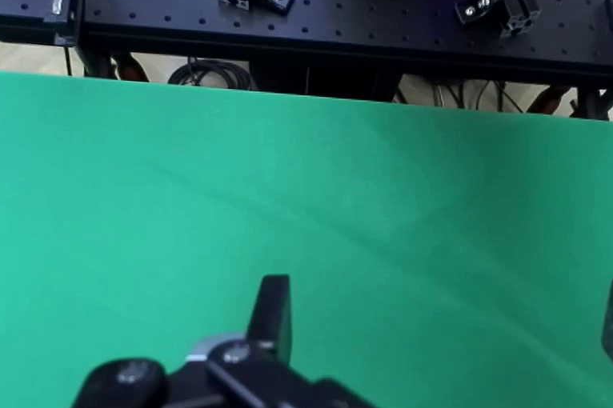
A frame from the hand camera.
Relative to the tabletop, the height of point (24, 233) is 0.0 cm.
